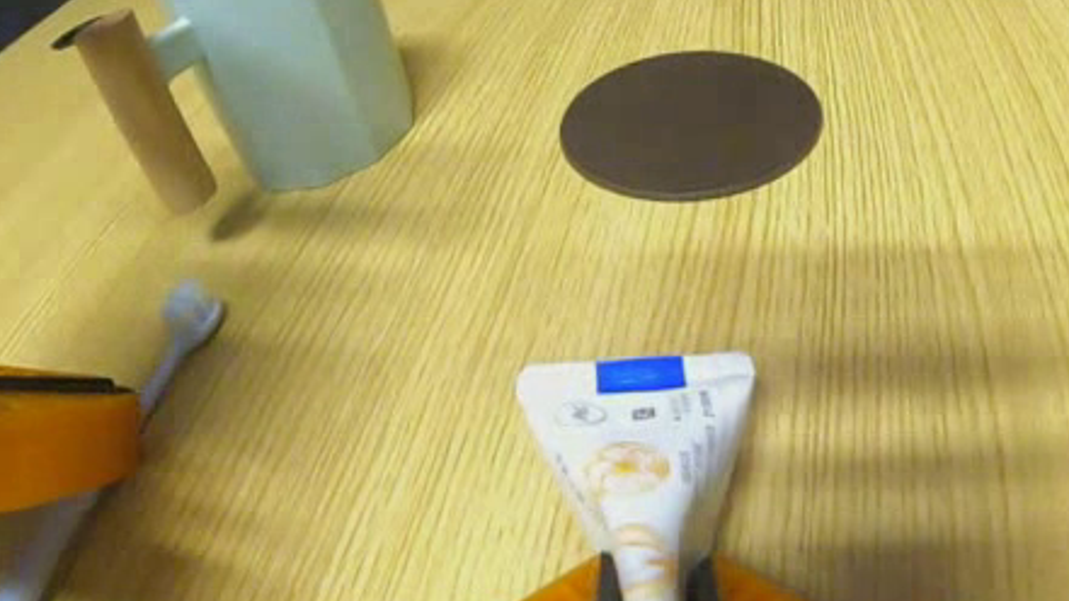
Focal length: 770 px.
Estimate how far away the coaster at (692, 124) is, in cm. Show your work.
Physical span ≈ 8.7 cm
Edges: (561, 127), (822, 127)
Apparent span = 822 - 561 = 261 px
Distance = focal length * physical span / apparent span = 770 * 8.7 / 261 = 25.7 cm
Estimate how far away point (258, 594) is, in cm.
14.6
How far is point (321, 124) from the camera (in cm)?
23.9
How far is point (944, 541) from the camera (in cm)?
14.2
